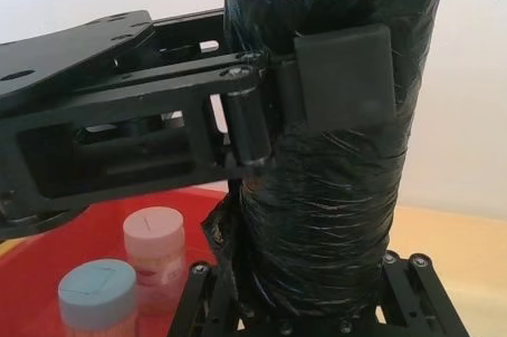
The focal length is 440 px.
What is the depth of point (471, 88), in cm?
44.8
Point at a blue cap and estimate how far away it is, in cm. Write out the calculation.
Position in the image: (98, 292)
Edges: (96, 260), (99, 329)
Apparent size = √((99 − 96)² + (329 − 260)²) = 69 px
Actual size ≈ 4.9 cm
Depth = focal length × actual size ÷ apparent size = 440 × 4.9 ÷ 69 = 31.2 cm
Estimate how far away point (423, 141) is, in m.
0.473
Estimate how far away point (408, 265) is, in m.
0.145
